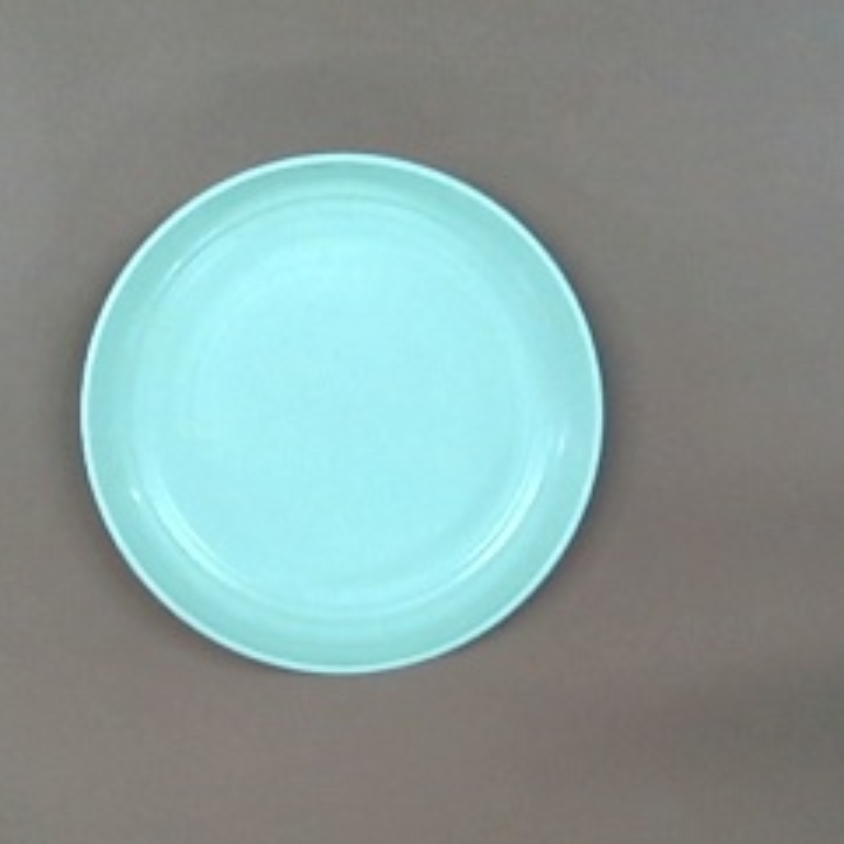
For my lab report, what is the width of the blue plate? A rough figure will do.

Around 8 inches, I'd say.

